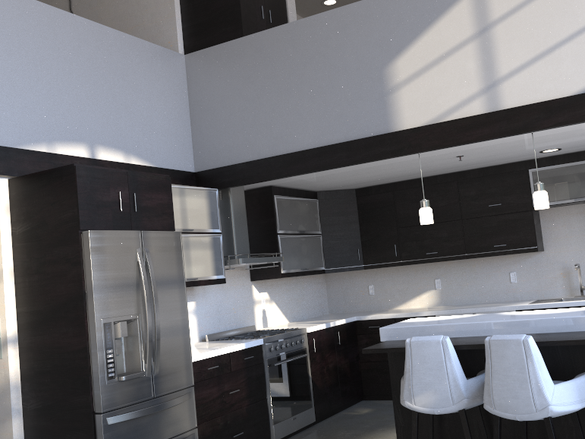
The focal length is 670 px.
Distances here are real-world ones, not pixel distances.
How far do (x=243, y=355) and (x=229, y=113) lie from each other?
83.4 inches

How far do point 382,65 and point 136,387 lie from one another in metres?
2.98

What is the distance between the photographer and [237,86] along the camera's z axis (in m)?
5.94

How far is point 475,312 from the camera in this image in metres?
6.44

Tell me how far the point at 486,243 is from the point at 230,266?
269cm

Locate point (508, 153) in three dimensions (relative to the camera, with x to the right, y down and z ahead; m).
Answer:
(1.98, -0.60, 6.08)

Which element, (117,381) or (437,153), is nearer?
(117,381)

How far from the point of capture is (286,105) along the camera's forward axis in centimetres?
568

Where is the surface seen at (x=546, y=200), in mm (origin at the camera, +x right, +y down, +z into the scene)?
(1785, -136, 4647)

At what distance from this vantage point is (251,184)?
21.3 ft

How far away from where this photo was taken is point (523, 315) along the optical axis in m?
4.35

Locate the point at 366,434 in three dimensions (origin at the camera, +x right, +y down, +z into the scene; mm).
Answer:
(615, 1794, 5593)

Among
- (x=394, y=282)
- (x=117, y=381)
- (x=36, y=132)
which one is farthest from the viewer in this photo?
(x=394, y=282)

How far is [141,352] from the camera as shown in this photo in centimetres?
435

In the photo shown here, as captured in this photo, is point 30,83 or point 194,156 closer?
point 30,83

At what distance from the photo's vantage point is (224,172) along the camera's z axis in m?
5.96

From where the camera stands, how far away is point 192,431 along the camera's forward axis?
184 inches

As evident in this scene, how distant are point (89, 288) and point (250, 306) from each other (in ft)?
8.87

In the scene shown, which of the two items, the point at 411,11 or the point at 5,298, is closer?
the point at 5,298

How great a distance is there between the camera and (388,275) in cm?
766

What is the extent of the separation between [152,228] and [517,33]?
115 inches

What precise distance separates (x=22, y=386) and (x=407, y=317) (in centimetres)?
380

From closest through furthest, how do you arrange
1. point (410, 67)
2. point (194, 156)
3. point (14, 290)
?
point (14, 290)
point (410, 67)
point (194, 156)
